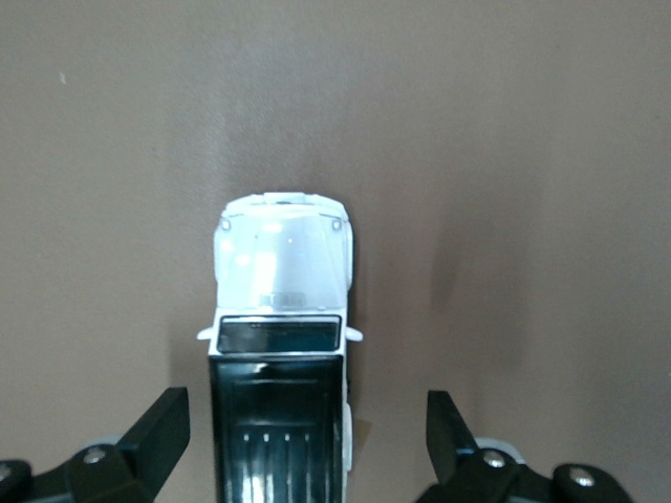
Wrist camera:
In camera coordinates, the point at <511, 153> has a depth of 0.17 m.
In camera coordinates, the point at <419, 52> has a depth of 0.16 m.
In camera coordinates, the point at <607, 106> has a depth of 0.17 m.
